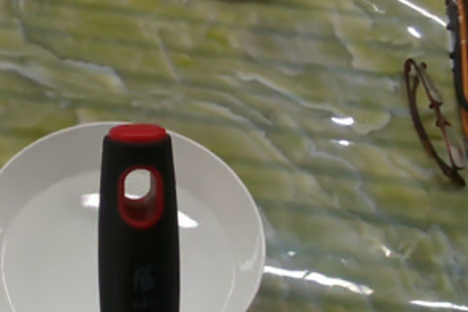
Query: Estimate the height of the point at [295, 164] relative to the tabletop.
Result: 0.0 centimeters
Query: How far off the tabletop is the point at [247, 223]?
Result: 7.2 centimeters
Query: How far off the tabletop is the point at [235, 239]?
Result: 5.8 centimeters
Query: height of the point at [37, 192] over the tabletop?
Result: 4.8 centimeters
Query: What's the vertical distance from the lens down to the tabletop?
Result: 46.6 centimeters
